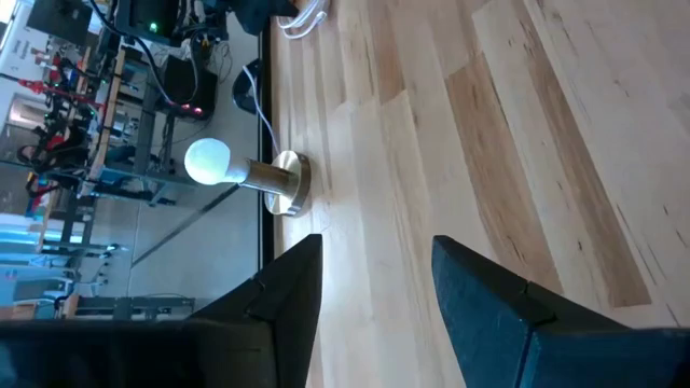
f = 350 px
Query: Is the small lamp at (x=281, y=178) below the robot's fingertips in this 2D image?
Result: Nope.
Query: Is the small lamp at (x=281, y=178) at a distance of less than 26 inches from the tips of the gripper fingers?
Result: Yep.
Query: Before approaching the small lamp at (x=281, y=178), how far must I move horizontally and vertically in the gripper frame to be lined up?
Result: Left 4.1 inches, down 3.4 inches.
